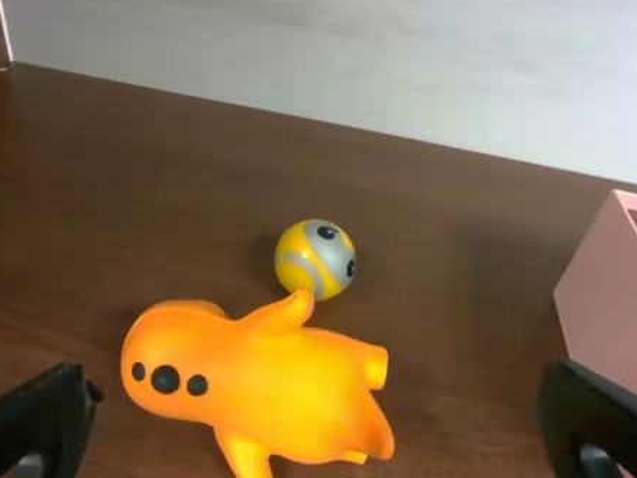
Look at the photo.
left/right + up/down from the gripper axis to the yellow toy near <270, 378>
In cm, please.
2.3 to the left, then 9.3 down
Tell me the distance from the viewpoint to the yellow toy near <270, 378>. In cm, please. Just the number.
22.2
